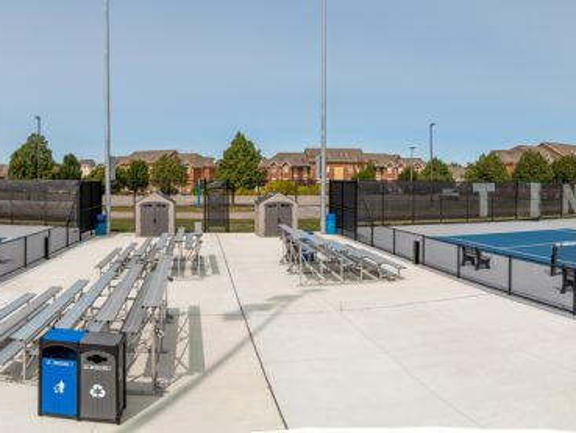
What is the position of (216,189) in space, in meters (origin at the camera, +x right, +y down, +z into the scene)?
(-3.54, -1.26, 31.90)

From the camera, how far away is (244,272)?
1746 centimetres

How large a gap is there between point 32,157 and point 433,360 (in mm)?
73619

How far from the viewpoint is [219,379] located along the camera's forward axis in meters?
8.10

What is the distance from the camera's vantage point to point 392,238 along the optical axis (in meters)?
22.3

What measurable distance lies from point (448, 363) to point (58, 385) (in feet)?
16.6

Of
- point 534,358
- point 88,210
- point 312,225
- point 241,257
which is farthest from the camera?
point 312,225

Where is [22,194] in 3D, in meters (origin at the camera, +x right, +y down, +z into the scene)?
(-14.57, -1.19, 35.46)

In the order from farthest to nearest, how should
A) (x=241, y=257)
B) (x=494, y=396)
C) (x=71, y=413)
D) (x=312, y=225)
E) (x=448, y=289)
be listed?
(x=312, y=225) > (x=241, y=257) > (x=448, y=289) > (x=494, y=396) > (x=71, y=413)

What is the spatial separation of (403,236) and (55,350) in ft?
54.6

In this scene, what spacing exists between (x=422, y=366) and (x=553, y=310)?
498 cm

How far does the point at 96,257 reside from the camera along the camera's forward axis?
67.0ft

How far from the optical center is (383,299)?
13730 millimetres

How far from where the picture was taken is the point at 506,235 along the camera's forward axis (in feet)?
115

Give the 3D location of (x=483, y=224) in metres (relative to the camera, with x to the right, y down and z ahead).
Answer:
(11.63, 0.48, 42.08)

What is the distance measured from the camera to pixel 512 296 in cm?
1413

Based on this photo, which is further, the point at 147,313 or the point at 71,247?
the point at 71,247

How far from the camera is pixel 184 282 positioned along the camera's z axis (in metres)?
15.8

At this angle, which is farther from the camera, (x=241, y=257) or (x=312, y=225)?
(x=312, y=225)

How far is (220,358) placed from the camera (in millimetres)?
8998

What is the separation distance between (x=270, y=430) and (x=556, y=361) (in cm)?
461

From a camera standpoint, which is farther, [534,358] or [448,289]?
[448,289]

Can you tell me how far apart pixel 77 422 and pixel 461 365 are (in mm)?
4984
